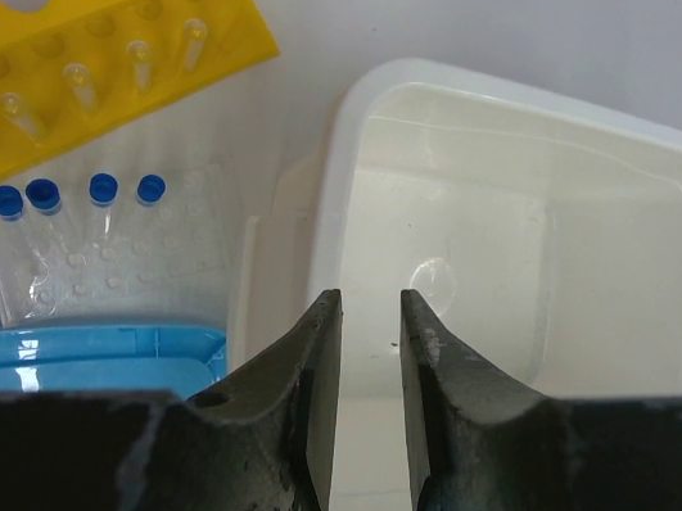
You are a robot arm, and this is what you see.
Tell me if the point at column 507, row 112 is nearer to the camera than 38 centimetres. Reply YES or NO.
YES.

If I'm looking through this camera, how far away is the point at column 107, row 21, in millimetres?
Roughly 316 millimetres.

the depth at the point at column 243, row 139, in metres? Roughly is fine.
Roughly 0.36 metres.

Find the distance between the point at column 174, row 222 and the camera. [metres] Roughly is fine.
Roughly 0.35 metres.

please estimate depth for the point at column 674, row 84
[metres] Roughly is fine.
Roughly 0.53 metres.

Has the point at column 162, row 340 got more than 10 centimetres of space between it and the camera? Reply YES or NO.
YES.

